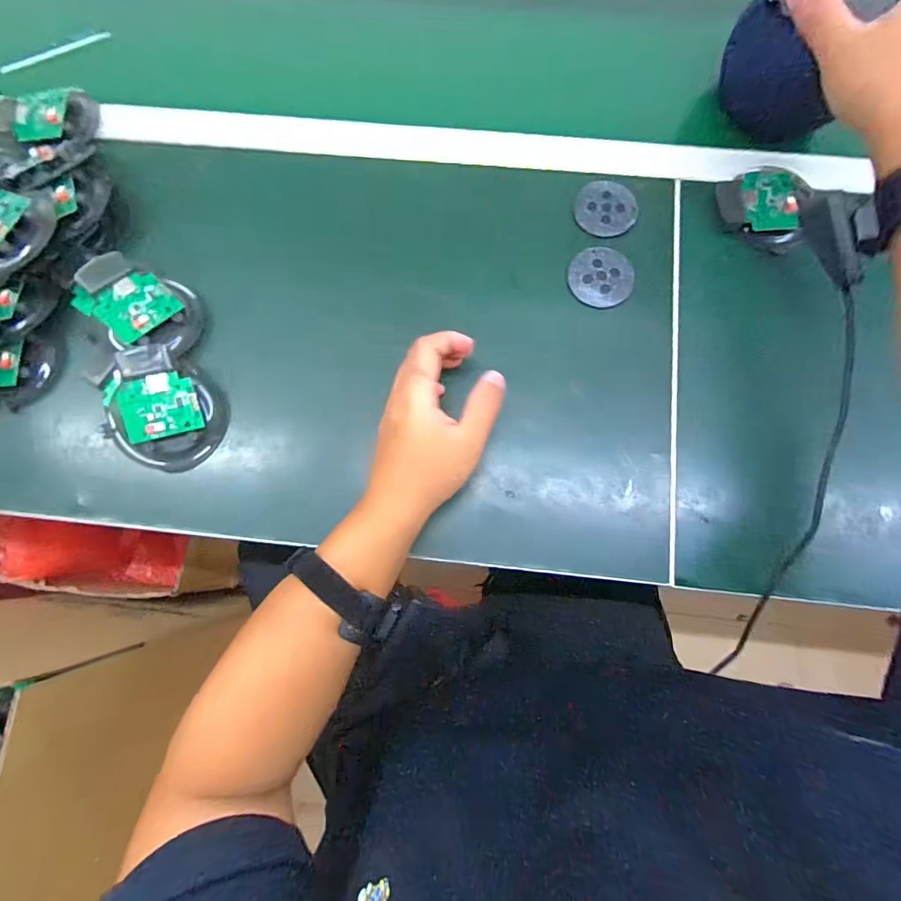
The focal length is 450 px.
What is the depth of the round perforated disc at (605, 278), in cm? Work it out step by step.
Endpoints: (566, 279), (635, 279)
Physical size ≈ 6.7 cm
Size in pixels = 635 - 566 = 69 px
Distance = focal length · physical size / size in pixels = 450 · 6.7 / 69 = 43.7 cm
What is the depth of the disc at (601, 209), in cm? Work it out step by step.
Endpoints: (572, 209), (638, 209)
Physical size ≈ 6.7 cm
Size in pixels = 638 - 572 = 66 px
Distance = focal length · physical size / size in pixels = 450 · 6.7 / 66 = 45.7 cm
